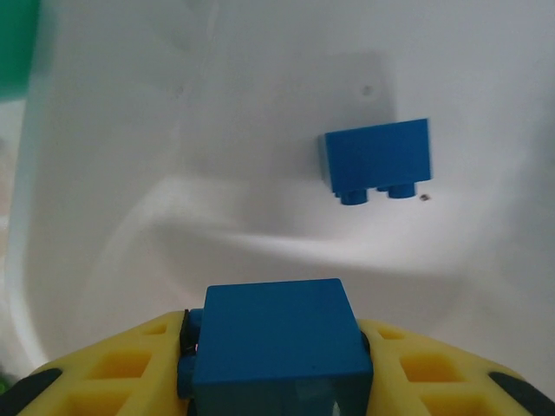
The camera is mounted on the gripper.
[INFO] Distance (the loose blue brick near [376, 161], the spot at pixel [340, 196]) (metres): 0.017
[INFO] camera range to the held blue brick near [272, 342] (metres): 0.076
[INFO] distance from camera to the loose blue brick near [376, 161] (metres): 0.105
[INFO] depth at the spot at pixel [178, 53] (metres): 0.129
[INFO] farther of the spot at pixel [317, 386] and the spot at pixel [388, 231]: spot at pixel [388, 231]
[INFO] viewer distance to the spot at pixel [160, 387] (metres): 0.063
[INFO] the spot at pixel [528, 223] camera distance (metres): 0.127
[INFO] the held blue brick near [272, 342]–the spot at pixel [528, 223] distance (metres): 0.112
